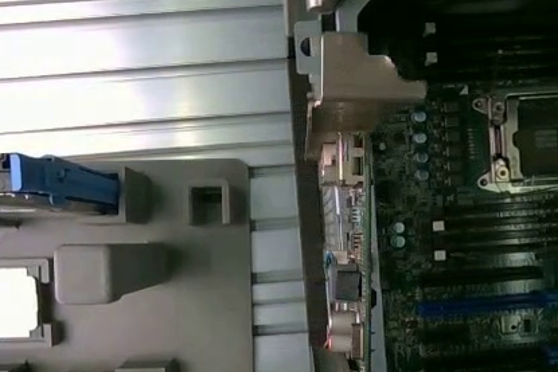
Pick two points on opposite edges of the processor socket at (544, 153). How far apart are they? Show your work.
Actual span ≈ 7.4 cm
Endpoints: (541, 87), (547, 190)
Apparent span = √((547 − 541)² + (190 − 87)²) = 103 px
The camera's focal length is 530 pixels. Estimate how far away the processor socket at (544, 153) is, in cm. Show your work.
Distance from the camera = focal length × actual span / apparent span = 530 × 7.4 / 103 = 38.1 cm
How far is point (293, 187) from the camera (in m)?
0.397
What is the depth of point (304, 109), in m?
0.376
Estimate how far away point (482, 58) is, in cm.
37.3
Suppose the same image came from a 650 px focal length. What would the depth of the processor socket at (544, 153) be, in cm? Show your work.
Distance from the camera = focal length × actual span / apparent span = 650 × 7.4 / 103 = 46.7 cm
